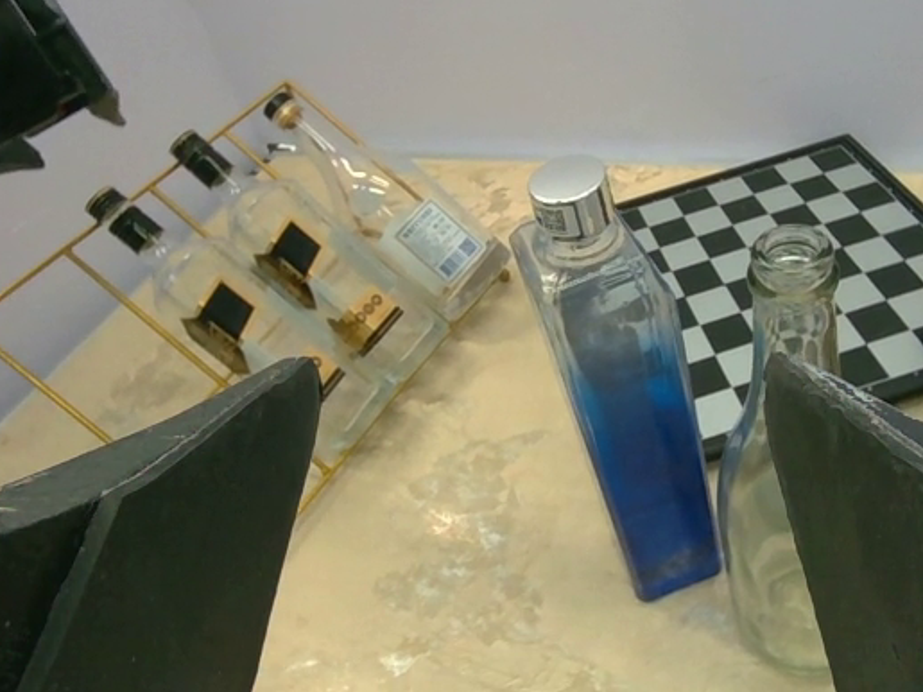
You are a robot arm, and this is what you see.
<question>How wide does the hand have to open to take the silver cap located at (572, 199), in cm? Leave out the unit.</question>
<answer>3.2</answer>
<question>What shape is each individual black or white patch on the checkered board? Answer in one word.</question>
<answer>Square</answer>
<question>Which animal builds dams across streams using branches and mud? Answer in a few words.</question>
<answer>The beaver</answer>
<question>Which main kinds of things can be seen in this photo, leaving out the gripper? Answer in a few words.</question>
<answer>Bottles, a gold rack, a checkered board</answer>
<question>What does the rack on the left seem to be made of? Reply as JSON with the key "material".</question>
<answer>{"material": "metal"}</answer>
